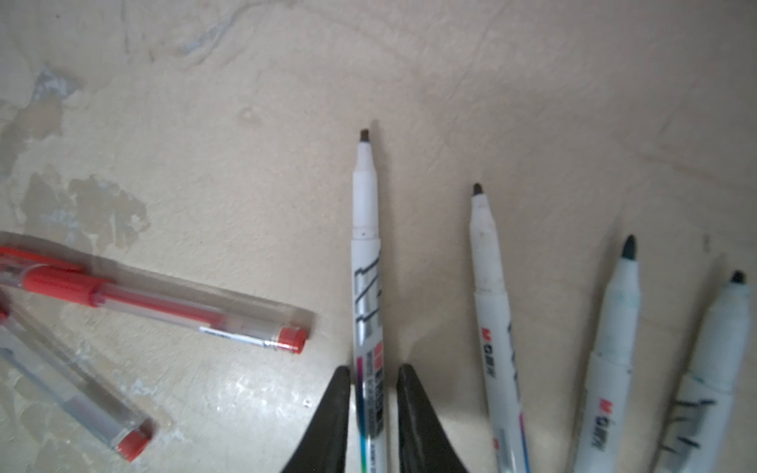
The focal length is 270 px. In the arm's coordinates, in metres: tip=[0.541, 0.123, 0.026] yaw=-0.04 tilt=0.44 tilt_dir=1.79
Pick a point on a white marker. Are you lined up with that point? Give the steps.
White marker: pixel (493, 304)
Going straight down, the gripper lands at: (375, 386)
Error right in the image ≈ 0.039 m
Error up in the image ≈ 0.030 m
Image right, in the arm's axes = (cos(yaw), sin(yaw)) = (cos(-0.04), sin(-0.04)) = (0.999, -0.040)
Image up, in the arm's axes = (-sin(yaw), cos(yaw)) = (0.040, 0.999)
Move = error right × image right + error up × image up = 0.039 × (0.999, -0.040) + 0.030 × (0.040, 0.999) = (0.040, 0.028) m
New position = tip + move = (0.541, 0.123) + (0.040, 0.028) = (0.581, 0.151) m
Distance to move = √(0.040² + 0.028²) = 0.049 m
Lined up (within 0.02 m)? 0.049 ≥ 0.02, so no
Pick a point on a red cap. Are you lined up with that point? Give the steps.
Red cap: pixel (293, 336)
Going straight down, the gripper lands at: (375, 386)
Error right in the image ≈ -0.031 m
Error up in the image ≈ 0.016 m
Image right, in the arm's axes = (cos(yaw), sin(yaw)) = (cos(-0.04), sin(-0.04)) = (0.999, -0.040)
Image up, in the arm's axes = (-sin(yaw), cos(yaw)) = (0.040, 0.999)
Move = error right × image right + error up × image up = -0.031 × (0.999, -0.040) + 0.016 × (0.040, 0.999) = (-0.030, 0.017) m
New position = tip + move = (0.541, 0.123) + (-0.030, 0.017) = (0.511, 0.140) m
Distance to move = √((-0.030)² + 0.017²) = 0.034 m
Lined up (within 0.02 m)? 0.034 ≥ 0.02, so no
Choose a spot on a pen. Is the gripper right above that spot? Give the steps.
Pen: pixel (608, 373)
Going straight down, the gripper lands at: (375, 386)
Error right in the image ≈ 0.074 m
Error up in the image ≈ 0.011 m
Image right, in the arm's axes = (cos(yaw), sin(yaw)) = (cos(-0.04), sin(-0.04)) = (0.999, -0.040)
Image up, in the arm's axes = (-sin(yaw), cos(yaw)) = (0.040, 0.999)
Move = error right × image right + error up × image up = 0.074 × (0.999, -0.040) + 0.011 × (0.040, 0.999) = (0.074, 0.008) m
New position = tip + move = (0.541, 0.123) + (0.074, 0.008) = (0.615, 0.131) m
Distance to move = √(0.074² + 0.008²) = 0.074 m
Lined up (within 0.02 m)? 0.074 ≥ 0.02, so no
